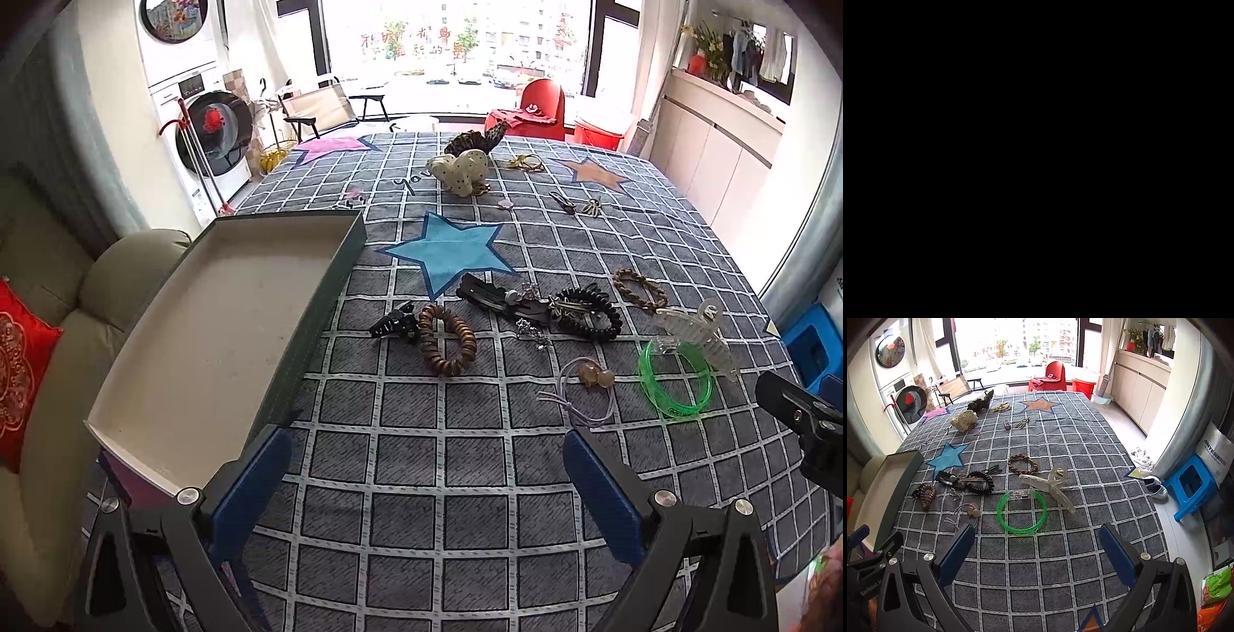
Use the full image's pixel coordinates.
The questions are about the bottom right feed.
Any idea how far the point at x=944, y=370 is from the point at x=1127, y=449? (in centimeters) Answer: 249.7 cm
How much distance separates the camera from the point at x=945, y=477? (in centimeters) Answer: 27.1 cm
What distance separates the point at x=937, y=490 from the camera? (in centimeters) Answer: 26.1 cm
